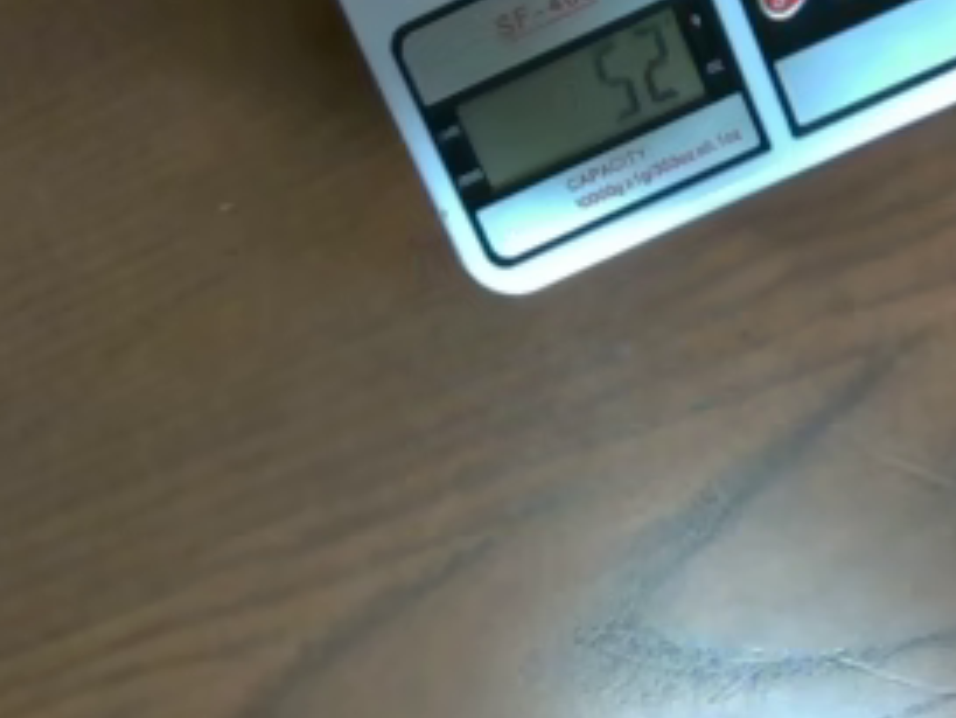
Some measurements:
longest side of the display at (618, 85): 2.0 inches
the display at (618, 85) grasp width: 0.8 inches
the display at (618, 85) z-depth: 9.8 inches
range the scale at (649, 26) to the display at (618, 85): 0.6 inches
